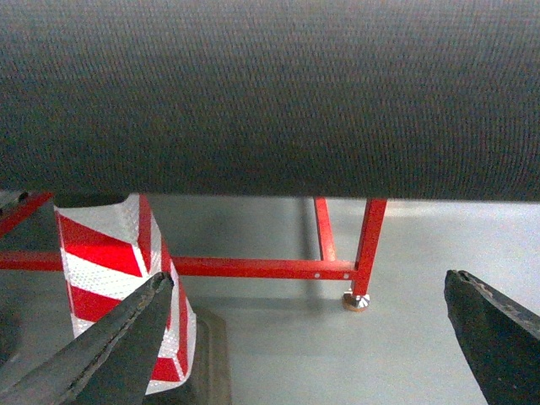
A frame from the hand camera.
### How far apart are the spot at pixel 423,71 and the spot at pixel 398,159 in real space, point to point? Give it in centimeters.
3 centimeters

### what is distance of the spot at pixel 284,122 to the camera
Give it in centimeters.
11 centimeters

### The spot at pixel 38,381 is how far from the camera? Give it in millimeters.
62 millimeters

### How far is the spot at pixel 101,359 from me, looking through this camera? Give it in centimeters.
7 centimeters

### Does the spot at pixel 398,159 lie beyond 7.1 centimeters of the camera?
yes

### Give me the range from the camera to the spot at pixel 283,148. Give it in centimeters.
11 centimeters

